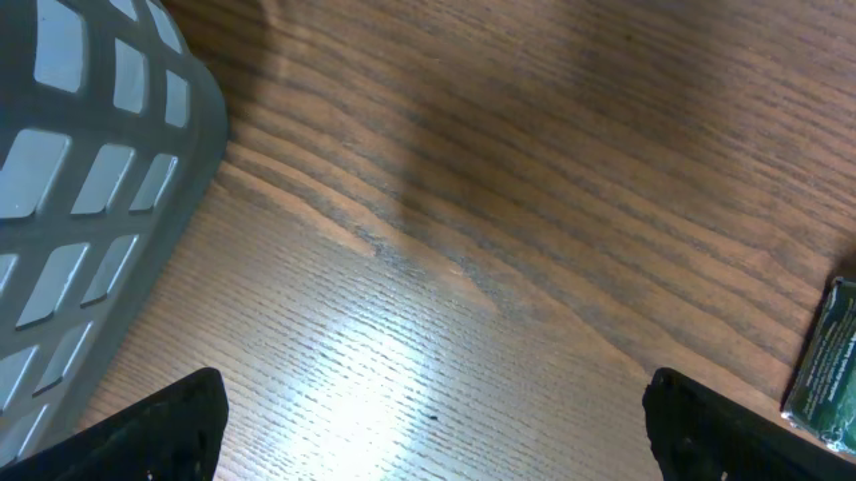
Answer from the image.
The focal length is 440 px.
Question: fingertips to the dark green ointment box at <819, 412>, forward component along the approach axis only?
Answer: 2.1 in.

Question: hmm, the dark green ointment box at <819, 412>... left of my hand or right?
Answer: Right, no doubt.

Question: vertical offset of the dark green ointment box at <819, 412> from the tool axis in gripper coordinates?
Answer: The gripper should go 2.5 in down.

